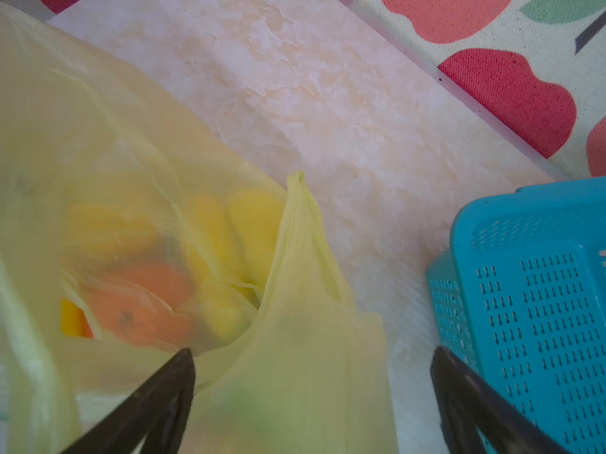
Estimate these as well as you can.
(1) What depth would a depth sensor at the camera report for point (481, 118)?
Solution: It's roughly 32.3 cm from the lens.
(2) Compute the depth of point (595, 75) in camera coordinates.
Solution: About 24.1 cm.
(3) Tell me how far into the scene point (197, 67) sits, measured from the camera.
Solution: Somewhere near 28.9 cm.
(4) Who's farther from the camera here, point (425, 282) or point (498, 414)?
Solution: I'd go with point (425, 282).
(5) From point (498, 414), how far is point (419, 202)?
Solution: The distance is about 24.4 cm.
